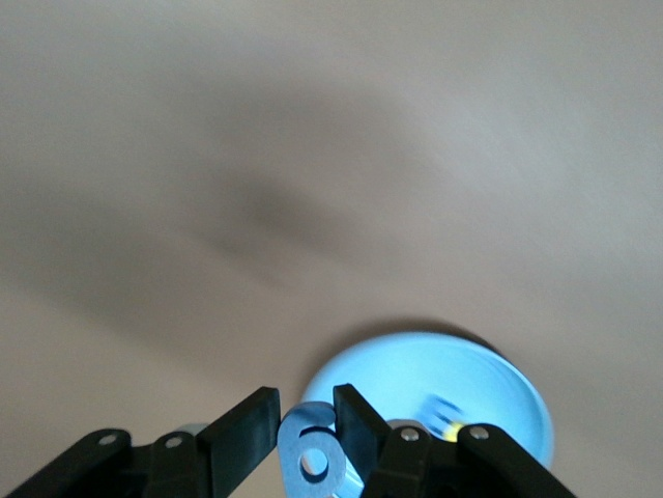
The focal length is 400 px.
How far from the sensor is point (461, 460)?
3.97 inches

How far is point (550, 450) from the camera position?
1.102ft

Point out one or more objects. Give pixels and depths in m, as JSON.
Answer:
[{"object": "blue plate", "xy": [488, 390], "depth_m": 0.320}, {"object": "pale blue letter", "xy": [311, 457], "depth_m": 0.145}]

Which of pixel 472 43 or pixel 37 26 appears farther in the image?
pixel 37 26

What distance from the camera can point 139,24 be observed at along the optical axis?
10.94 inches

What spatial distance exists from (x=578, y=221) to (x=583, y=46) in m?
0.113

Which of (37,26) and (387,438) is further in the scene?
(37,26)

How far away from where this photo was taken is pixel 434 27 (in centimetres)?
25.7

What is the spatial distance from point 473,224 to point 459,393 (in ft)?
0.458

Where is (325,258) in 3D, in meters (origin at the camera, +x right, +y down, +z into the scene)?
(-0.006, 0.006, 0.312)

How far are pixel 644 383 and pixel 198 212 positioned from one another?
0.374 metres

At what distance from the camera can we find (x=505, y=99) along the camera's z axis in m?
0.264

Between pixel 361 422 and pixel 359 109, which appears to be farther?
pixel 359 109

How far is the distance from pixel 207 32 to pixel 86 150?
5.26 inches

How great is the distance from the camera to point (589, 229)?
282 millimetres

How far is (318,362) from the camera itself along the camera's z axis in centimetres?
34.0

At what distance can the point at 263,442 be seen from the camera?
0.135 meters

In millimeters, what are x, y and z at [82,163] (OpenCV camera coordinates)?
(-199, -69, 314)
